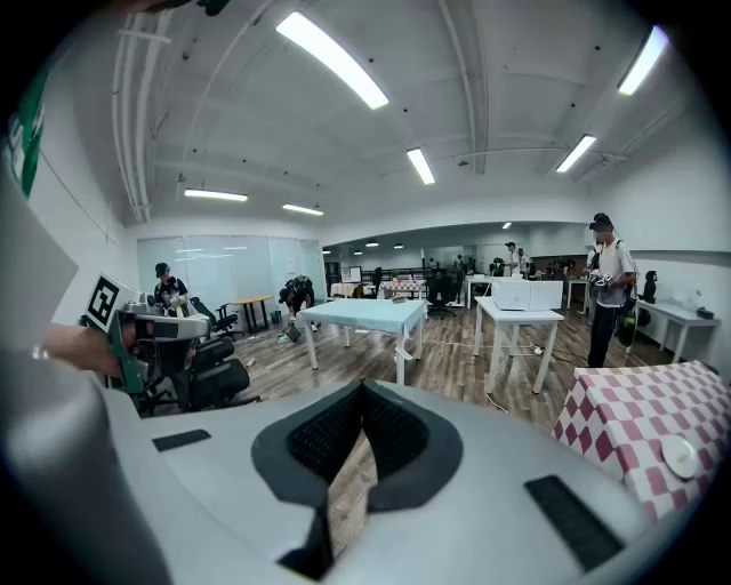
is point (x=420, y=301) behind point (x=226, y=159) depth-wise
(yes/no)

No

Give me the range from the camera to point (x=468, y=232).

Roughly 4.75 meters

Order point (x=512, y=355) and point (x=475, y=245) by distance to the camera: which is closest?

Point (x=512, y=355)

How far off is point (x=218, y=331) from whoever took this picture?

Roughly 3.18 meters

So how far away from us is point (x=439, y=261) in this picture?

Roughly 5.49 meters

